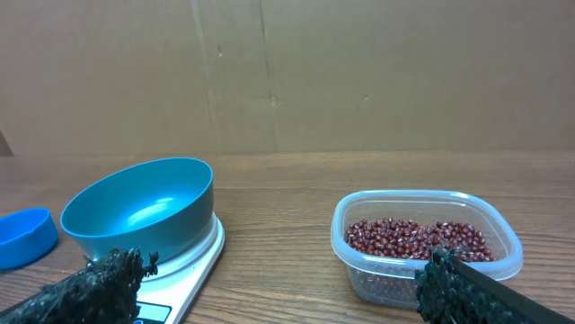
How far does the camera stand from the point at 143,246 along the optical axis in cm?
28.4

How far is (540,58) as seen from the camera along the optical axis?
479 millimetres

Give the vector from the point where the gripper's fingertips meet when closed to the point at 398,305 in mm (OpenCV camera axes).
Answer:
(107, 101, 177)

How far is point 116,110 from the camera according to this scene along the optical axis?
70.8 centimetres

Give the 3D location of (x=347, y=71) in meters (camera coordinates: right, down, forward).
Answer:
(0.119, -0.170, 0.557)

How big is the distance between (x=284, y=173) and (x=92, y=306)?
1.611 ft

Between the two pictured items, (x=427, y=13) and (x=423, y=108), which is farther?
(x=423, y=108)

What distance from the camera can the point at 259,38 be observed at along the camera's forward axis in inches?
22.34

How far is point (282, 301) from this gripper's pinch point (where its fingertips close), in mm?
236

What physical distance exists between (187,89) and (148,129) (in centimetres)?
15.6

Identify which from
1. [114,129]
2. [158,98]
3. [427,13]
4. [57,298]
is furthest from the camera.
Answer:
[114,129]

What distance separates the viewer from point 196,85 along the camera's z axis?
636mm

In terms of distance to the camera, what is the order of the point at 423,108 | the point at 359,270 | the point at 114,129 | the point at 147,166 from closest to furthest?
1. the point at 359,270
2. the point at 147,166
3. the point at 423,108
4. the point at 114,129

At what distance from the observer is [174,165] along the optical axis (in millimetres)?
413

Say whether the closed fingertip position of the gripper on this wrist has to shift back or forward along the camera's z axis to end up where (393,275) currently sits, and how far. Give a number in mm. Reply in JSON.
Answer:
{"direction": "forward", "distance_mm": 144}

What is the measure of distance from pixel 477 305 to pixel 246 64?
585 millimetres

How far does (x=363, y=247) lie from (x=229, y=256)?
6.70 inches

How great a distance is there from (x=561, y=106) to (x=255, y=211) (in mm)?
556

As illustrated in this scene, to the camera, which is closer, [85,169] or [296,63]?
[296,63]

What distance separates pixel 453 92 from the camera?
53.1 cm

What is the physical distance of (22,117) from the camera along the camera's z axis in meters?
0.79

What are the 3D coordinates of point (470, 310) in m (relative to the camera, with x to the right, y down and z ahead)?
(0.049, 0.039, 0.076)

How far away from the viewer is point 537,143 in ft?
1.75

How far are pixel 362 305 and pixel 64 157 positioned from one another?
2.818 ft

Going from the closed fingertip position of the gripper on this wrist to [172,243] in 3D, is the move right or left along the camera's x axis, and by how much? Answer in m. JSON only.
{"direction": "left", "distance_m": 0.118}

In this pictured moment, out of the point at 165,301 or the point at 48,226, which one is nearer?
the point at 165,301

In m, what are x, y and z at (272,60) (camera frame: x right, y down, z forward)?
(-0.025, -0.198, 0.580)
